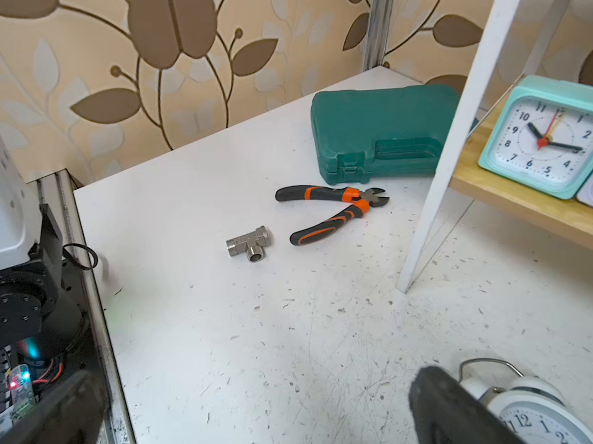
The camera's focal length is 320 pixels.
Prompt: in terms of distance from the camera, is the round white clock at x=530, y=408 farther or closer than the metal tee fitting at x=251, y=242?
Response: Closer

Prompt: Looking at the picture, would you say the round white clock at x=530, y=408 is left or right of the metal tee fitting at x=251, y=242?
Response: Right

Prompt: Looking from the metal tee fitting at x=251, y=242 in the image, is the round white clock at x=530, y=408 up or down?
Response: Down

